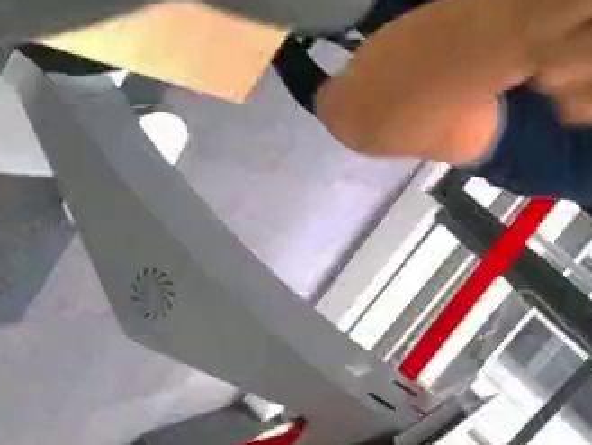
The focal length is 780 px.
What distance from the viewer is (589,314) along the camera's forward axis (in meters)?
3.46

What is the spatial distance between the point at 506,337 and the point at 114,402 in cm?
190.9

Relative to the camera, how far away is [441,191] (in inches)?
152.96

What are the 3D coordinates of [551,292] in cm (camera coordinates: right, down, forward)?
(120.4, 32.9, 353.4)

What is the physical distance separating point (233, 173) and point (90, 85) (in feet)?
2.83

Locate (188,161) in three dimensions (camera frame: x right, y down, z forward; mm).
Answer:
(-291, -166, 2242)

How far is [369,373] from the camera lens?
4.375ft

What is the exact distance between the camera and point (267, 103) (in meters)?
2.34

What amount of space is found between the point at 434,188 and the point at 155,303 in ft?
8.61

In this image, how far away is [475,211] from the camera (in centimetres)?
385.9

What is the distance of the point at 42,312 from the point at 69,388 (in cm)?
54.1

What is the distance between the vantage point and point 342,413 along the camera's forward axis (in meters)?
1.23

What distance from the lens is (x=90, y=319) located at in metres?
2.50

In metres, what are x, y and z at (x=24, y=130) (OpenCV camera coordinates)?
(-0.534, -0.179, 1.648)

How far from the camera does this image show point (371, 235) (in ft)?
12.44

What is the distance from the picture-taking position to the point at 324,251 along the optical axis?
3548 mm
